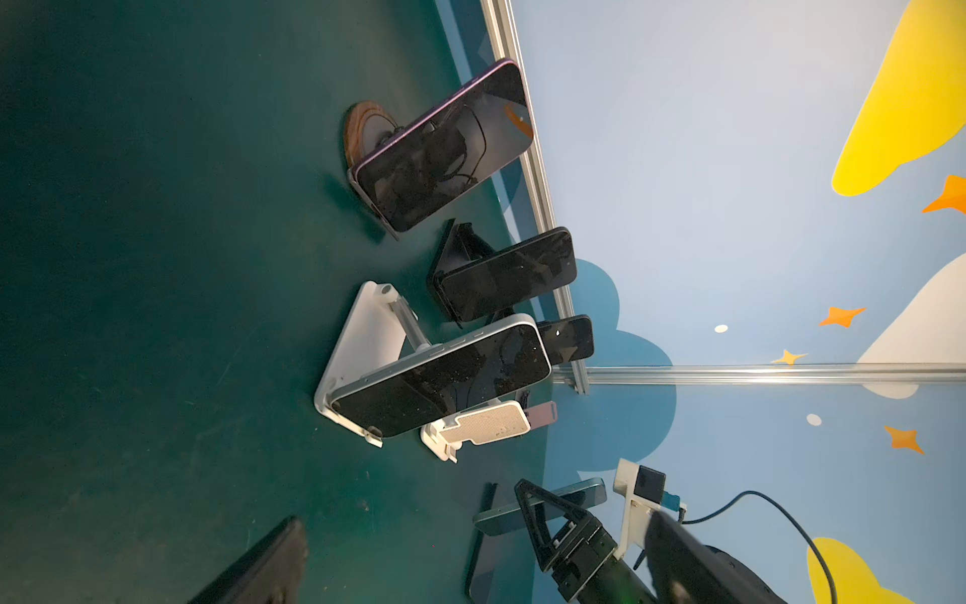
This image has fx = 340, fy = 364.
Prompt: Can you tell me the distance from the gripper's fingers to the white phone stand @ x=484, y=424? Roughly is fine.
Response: It's 0.25 m.

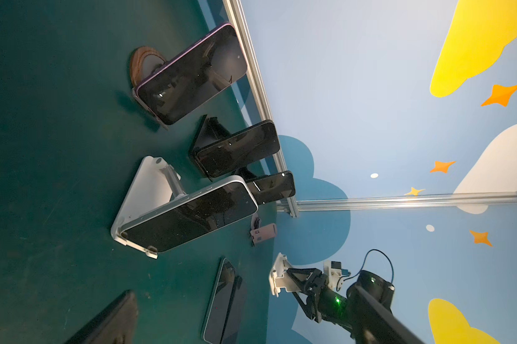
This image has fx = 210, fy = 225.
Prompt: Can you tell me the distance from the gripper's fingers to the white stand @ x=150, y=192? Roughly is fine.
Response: It's 0.22 m.

